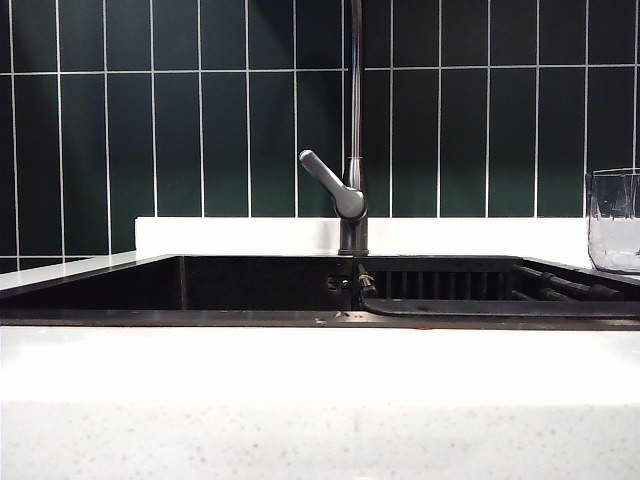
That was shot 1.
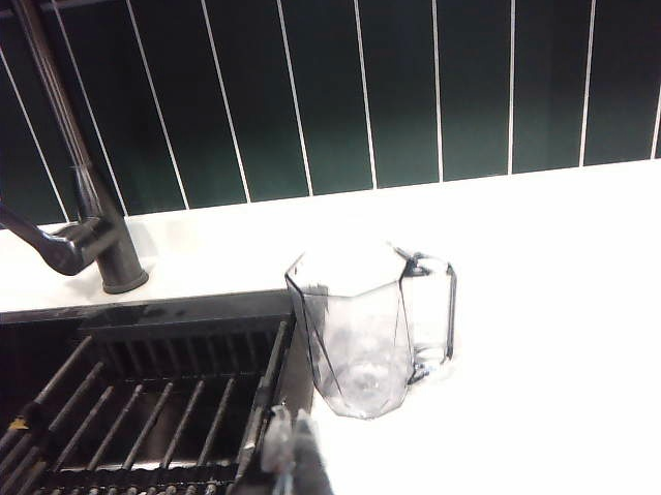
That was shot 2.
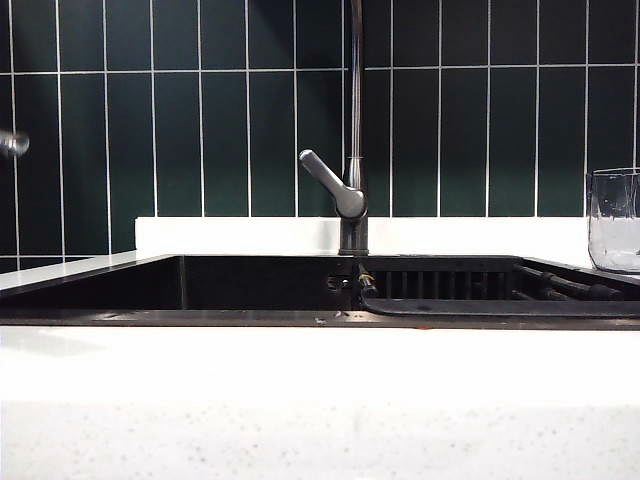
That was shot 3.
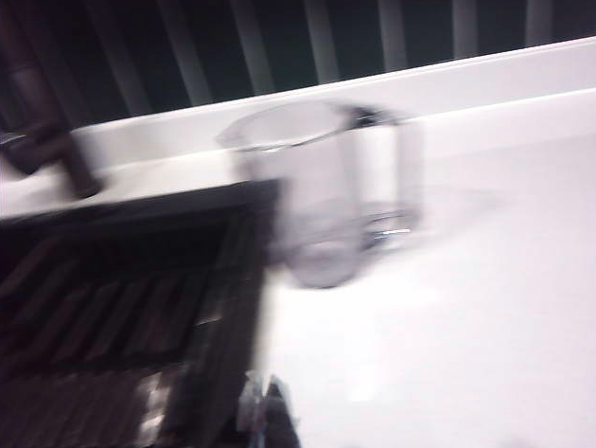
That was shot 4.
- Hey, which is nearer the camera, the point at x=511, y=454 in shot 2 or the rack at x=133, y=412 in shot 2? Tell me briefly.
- I'd say the point at x=511, y=454 in shot 2.
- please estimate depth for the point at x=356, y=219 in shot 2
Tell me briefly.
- Roughly 56.4 cm.
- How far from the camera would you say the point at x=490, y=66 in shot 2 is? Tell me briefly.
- Around 49.3 cm.
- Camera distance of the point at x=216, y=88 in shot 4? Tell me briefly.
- Around 51.1 cm.
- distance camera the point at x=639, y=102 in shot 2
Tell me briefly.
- It's roughly 49.7 cm from the lens.
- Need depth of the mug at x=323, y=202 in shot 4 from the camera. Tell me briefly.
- The mug at x=323, y=202 in shot 4 sits about 24.0 cm away.
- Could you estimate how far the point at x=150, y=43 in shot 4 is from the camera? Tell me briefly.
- The camera is 48.9 cm from the point at x=150, y=43 in shot 4.
